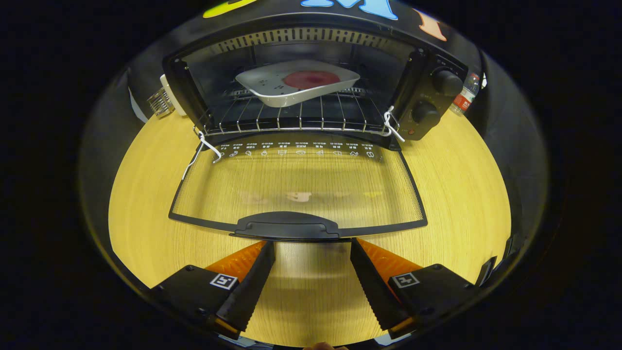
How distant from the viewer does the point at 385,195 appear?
160 millimetres

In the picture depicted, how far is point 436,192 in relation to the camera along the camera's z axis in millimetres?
159

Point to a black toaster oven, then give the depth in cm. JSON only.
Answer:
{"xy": [428, 105], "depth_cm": 11.5}

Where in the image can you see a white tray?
[272,95]

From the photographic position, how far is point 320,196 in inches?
6.33

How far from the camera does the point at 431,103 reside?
0.115 metres

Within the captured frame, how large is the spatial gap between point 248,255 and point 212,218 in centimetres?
7.8

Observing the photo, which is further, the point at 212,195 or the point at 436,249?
the point at 212,195

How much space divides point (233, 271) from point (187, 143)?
0.876 feet

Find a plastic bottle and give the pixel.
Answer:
(466, 95)

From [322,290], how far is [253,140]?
0.232 meters

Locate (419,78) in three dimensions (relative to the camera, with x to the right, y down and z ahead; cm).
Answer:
(9.8, -10.7, 9.0)

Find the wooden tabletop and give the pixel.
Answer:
(466, 194)

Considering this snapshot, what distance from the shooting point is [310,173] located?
0.584 ft

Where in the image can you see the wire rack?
(291, 119)

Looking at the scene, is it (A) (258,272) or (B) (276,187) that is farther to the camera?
(B) (276,187)

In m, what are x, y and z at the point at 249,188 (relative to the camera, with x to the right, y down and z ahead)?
(-0.076, 0.015, 0.168)

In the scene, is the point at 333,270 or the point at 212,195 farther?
the point at 212,195

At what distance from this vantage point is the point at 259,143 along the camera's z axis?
0.209m

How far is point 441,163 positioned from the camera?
0.612 ft

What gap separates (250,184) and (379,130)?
16.8 centimetres

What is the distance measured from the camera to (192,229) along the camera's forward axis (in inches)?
5.32
